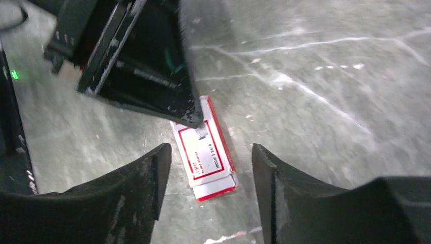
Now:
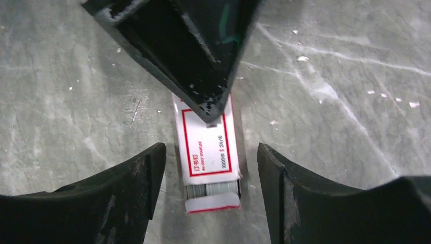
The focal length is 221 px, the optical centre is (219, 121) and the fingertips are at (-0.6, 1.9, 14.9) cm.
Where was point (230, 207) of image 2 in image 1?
[229, 191]
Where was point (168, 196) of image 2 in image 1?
[185, 197]
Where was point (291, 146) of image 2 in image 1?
[267, 130]
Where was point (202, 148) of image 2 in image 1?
[198, 156]
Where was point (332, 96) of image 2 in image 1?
[288, 81]
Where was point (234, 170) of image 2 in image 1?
[226, 167]
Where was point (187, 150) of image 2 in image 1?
[188, 159]
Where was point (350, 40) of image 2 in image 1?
[288, 34]
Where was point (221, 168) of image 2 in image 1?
[216, 168]
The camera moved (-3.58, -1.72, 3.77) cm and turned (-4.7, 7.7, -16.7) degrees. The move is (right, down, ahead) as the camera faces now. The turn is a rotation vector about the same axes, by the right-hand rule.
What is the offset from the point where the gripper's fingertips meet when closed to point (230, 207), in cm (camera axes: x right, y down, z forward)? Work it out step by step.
Same point in image 1: (229, 191)
Lens distortion: small
With the camera's turn undone = (229, 191) rotated by (4.7, -7.7, 16.7) degrees = (182, 168)
Disparity in x = 182 - 230 = -48 px
Pixels from centre = 182 - 219 = -37 px
Depth = (focal length * move right - pixels from centre * move ahead) / disparity = (221 * (-3.58) - (-37) * 3.77) / (-48) = (-791.18 - (-139.49)) / (-48) = -651.69 / (-48) = 13.6 cm
Right of the camera = (x - centre x) * depth / focal length = (230 - 219) * 13.6 / 221 = 0.7 cm
Down from the camera = (y - centre y) * depth / focal length = (207 - 121) * 13.6 / 221 = 5.3 cm
From the fingertips = (right, down, depth) - fingertips = (0.7, 5.3, 13.6) - (-0.6, 1.9, 14.9) = (1.3, 3.4, -1.3) cm
Would the fingertips close on that exact spot? maybe
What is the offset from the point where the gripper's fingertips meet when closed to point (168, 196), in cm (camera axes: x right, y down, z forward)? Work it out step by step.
Same point in image 1: (185, 197)
Lens distortion: small
With the camera's turn undone = (185, 197) rotated by (4.7, -7.7, 16.7) degrees = (137, 162)
Disparity in y = 162 - 196 = -34 px
Pixels from centre = 162 - 121 = 41 px
Depth = (focal length * move down - pixels from centre * move ahead) / disparity = (221 * (-1.72) - 41 * 3.77) / (-34) = (-380.12 - 154.57) / (-34) = -534.69 / (-34) = 15.7 cm
Right of the camera = (x - centre x) * depth / focal length = (168 - 219) * 15.7 / 221 = -3.6 cm
Down from the camera = (y - centre y) * depth / focal length = (196 - 121) * 15.7 / 221 = 5.3 cm
From the fingertips = (right, down, depth) - fingertips = (-3.6, 5.3, 15.7) - (-0.6, 1.9, 14.9) = (-3.0, 3.4, 0.8) cm
Would the fingertips close on that exact spot? no
